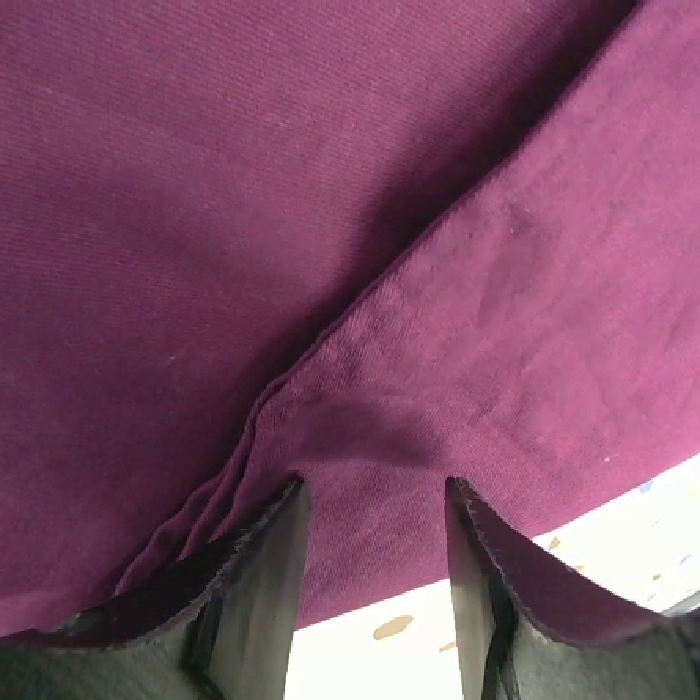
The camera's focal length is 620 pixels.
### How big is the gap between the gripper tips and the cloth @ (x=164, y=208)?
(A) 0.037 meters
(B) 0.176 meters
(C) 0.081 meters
(C) 0.081 meters

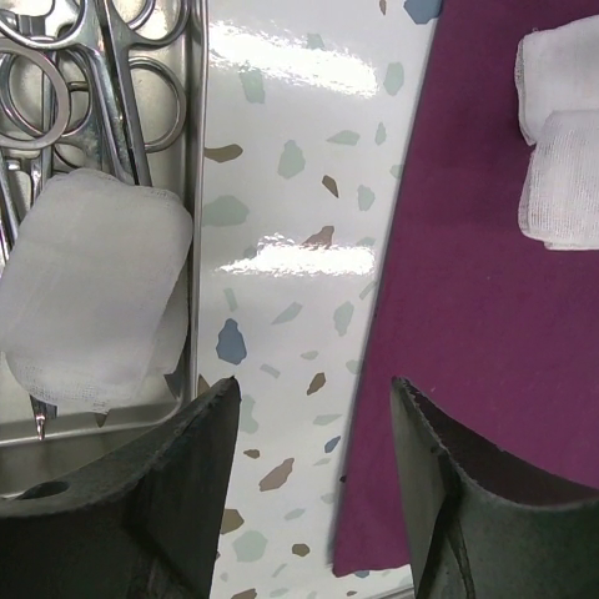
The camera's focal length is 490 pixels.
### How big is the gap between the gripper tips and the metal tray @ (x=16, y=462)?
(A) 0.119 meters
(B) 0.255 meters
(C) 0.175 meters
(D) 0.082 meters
(A) 0.119 meters

